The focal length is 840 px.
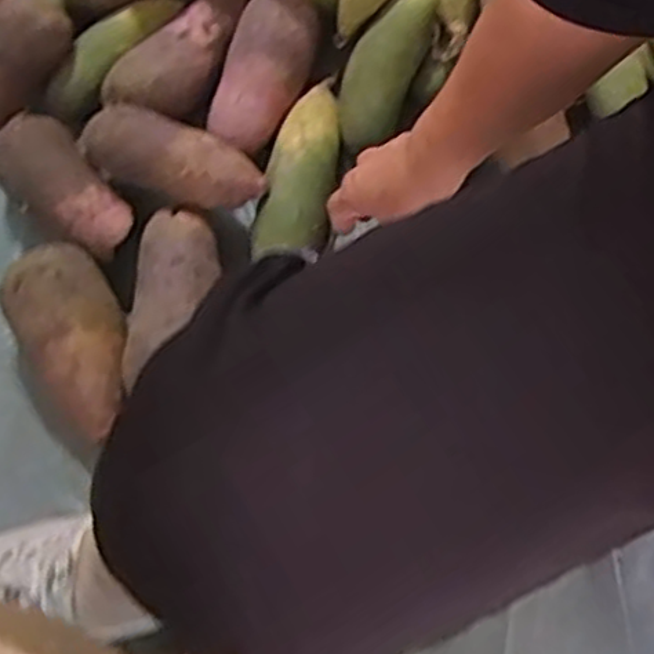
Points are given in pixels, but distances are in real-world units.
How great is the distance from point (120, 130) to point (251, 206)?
0.12 meters

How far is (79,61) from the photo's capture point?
77.2cm

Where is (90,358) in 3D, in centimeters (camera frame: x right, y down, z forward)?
(-16.7, 1.6, 64.8)

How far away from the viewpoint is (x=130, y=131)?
2.320ft

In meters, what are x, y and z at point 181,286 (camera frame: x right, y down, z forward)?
(-0.106, -0.035, 0.650)

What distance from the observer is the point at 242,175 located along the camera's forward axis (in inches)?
27.12

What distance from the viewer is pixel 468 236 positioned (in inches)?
11.01

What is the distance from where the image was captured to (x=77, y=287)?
2.179ft

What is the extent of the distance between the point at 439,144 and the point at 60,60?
42.7cm

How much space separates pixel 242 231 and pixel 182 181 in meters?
0.09

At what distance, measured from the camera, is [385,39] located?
2.348 ft

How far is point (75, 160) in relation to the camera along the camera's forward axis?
0.72 meters

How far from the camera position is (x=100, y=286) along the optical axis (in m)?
0.68

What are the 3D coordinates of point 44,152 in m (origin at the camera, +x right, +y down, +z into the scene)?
(-0.232, -0.150, 0.721)

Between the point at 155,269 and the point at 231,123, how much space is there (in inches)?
6.29

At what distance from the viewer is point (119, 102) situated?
0.74 m

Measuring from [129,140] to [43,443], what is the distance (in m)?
0.24
